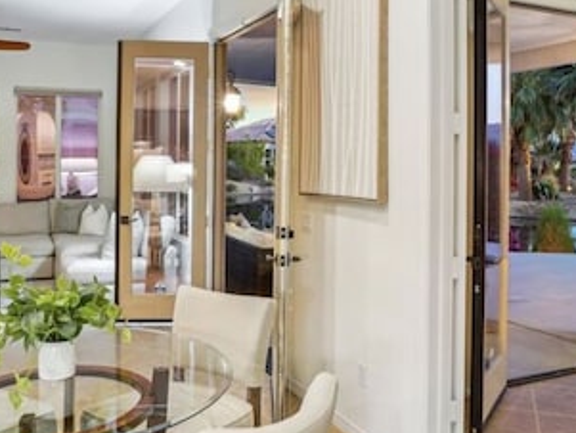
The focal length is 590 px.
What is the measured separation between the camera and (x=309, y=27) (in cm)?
319

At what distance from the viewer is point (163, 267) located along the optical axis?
15.9 feet

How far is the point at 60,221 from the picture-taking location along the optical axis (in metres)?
7.12

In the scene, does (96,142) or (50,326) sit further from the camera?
(96,142)

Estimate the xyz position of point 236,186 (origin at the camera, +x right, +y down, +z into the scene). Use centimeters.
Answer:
(-41, -25, 467)

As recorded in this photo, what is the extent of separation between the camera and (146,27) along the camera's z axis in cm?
667

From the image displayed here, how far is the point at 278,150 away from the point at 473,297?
3.79 ft

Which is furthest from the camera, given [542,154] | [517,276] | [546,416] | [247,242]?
[542,154]

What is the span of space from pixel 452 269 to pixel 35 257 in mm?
5151

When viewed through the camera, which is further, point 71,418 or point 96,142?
point 96,142

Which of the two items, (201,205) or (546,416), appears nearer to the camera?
(546,416)

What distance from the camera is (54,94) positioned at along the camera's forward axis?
298 inches

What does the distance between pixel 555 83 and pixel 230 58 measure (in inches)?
283

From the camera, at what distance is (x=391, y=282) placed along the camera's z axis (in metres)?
2.67

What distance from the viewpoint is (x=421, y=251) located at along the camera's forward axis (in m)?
2.45

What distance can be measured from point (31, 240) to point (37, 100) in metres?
2.02

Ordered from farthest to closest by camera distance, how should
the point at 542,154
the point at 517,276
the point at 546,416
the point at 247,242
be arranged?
the point at 542,154 → the point at 517,276 → the point at 247,242 → the point at 546,416

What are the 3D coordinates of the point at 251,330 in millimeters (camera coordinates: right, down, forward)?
(-152, 454, 2470)

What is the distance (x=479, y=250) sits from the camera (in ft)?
9.04

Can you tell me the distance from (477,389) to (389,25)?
174cm

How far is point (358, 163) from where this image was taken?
278 centimetres

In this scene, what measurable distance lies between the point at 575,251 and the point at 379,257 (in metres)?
7.86

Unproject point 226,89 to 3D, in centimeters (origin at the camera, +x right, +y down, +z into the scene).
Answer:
(-49, -101, 458)
